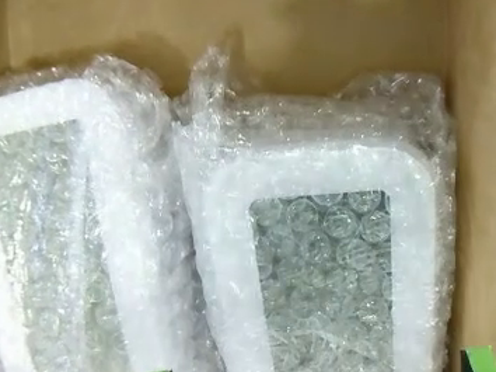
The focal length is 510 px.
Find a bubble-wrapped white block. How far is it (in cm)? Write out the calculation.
Pixel: (322, 207)
Opposite edges: (202, 276), (451, 276)
Apparent size = 451 - 202 = 249 px
Physical size ≈ 7.7 cm
Depth = focal length × physical size / apparent size = 510 × 7.7 / 249 = 15.8 cm
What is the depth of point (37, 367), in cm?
15.7
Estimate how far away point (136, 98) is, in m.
0.147
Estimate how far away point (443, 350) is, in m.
0.164
